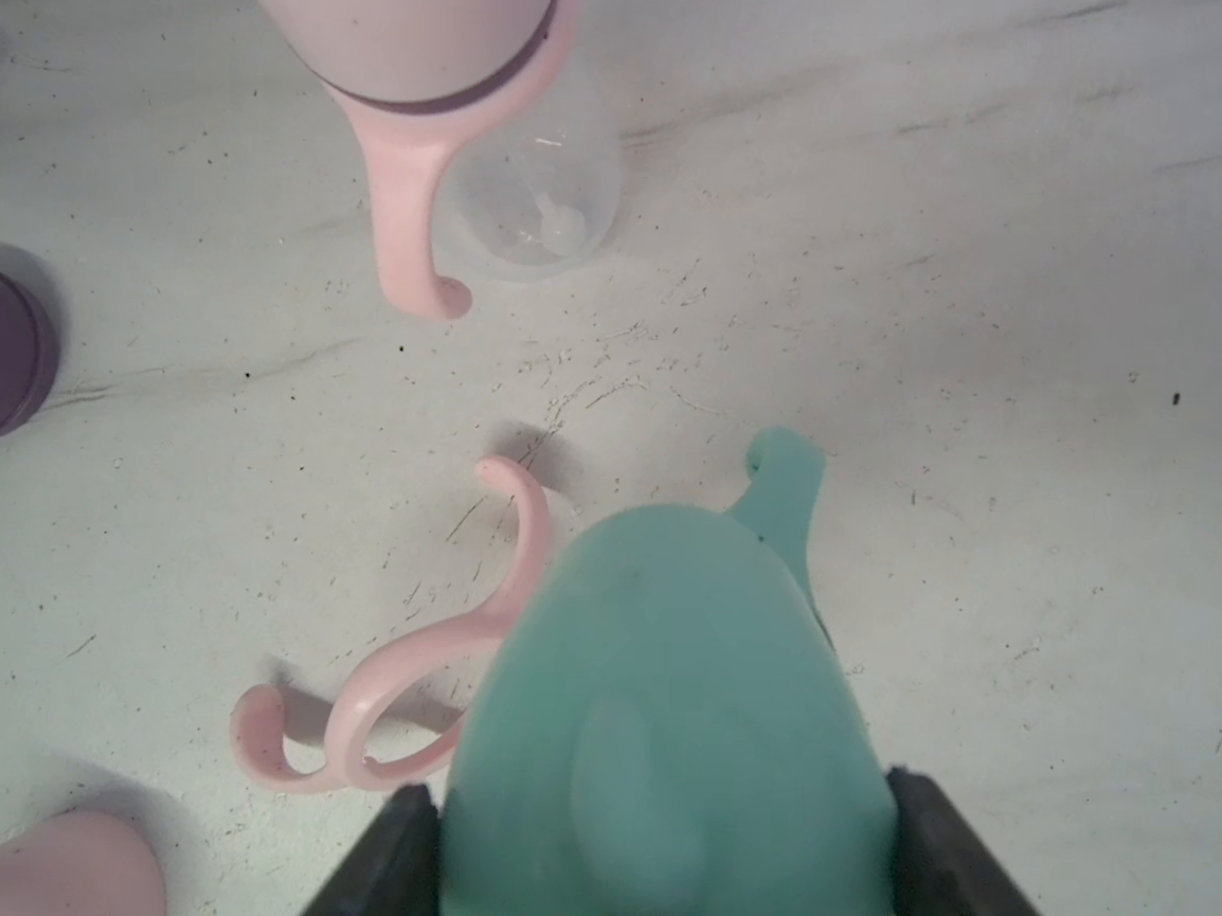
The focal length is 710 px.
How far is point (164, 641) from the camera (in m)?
0.28
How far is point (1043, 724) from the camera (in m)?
0.27
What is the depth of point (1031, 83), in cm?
29.7
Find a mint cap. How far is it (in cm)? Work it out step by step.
Pixel: (665, 653)
Endpoints: (460, 747), (872, 747)
Size in pixels = 872 - 460 = 412 px
Actual size ≈ 5.2 cm
Distance from the camera = focal length · actual size / size in pixels = 710 · 5.2 / 412 = 9.0 cm
